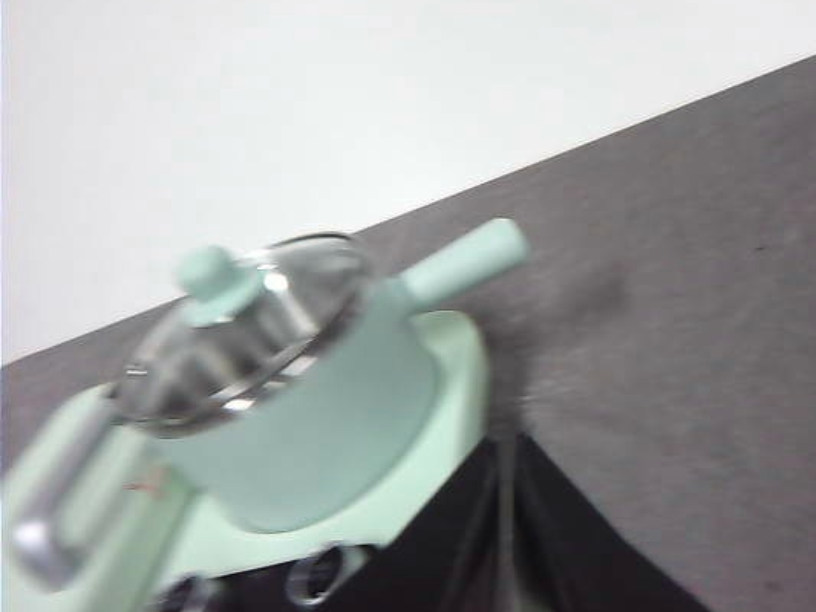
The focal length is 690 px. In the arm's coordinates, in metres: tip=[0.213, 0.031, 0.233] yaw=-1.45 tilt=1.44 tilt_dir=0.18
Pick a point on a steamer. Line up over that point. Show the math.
Steamer: at (305, 418)
Spot straight below the gripper: below the image
Error right in the image: about -0.146 m
Error up in the image: about 0.173 m
Image right, in the arm's axes = (cos(yaw), sin(yaw)) = (cos(-1.45), sin(-1.45)) = (0.121, -0.993)
Image up, in the arm's axes = (-sin(yaw), cos(yaw)) = (0.993, 0.121)
Move = error right * image right + error up * image up = -0.146 * (0.121, -0.993) + 0.173 * (0.993, 0.121) = (0.154, 0.166) m
New position = tip + move = (0.213, 0.031) + (0.154, 0.166) = (0.367, 0.197) m
Length of the move = sqrt(0.154^2 + 0.166^2) = 0.226 m
Lined up already (within 0.02 m)? 0.226 >= 0.02, so no
